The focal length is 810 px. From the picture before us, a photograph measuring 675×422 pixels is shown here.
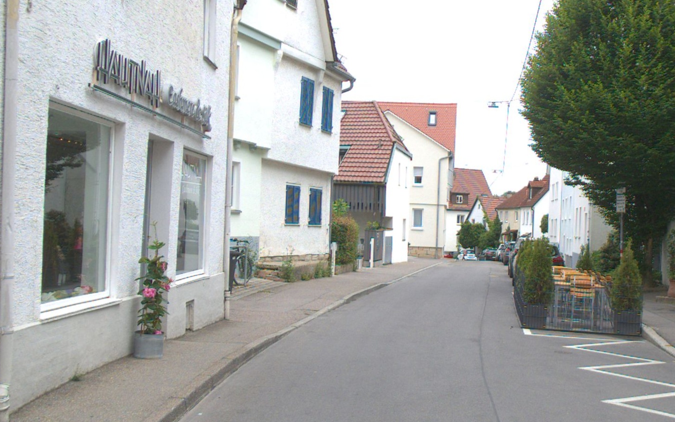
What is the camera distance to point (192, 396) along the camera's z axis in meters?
6.93

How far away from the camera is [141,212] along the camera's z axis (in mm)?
8711

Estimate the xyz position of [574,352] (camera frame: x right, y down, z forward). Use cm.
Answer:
(330, 187, 1101)

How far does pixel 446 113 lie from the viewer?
65.6m

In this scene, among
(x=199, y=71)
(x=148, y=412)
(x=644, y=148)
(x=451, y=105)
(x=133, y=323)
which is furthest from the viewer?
(x=451, y=105)

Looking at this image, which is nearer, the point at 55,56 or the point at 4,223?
the point at 4,223

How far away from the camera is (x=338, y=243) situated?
28.5 meters

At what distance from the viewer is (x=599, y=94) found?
21.0 m

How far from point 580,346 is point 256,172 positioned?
465 inches

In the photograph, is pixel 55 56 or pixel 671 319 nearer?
pixel 55 56

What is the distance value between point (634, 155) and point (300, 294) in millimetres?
9120

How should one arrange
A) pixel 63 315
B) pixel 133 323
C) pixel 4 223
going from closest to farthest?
pixel 4 223 → pixel 63 315 → pixel 133 323

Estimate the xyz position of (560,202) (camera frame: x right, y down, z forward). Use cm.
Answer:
(1669, -63, 5946)

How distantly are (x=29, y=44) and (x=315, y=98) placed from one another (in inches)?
715

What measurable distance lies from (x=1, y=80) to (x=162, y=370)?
3203 millimetres

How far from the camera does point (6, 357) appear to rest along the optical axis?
581 cm

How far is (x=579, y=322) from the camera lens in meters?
15.1

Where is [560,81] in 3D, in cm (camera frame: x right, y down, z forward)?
(606, -336, 2163)

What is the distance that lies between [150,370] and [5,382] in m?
2.22

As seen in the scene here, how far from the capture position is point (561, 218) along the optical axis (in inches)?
2302

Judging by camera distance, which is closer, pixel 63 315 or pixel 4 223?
pixel 4 223

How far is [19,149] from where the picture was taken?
590 cm

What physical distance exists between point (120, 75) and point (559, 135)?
54.0 feet
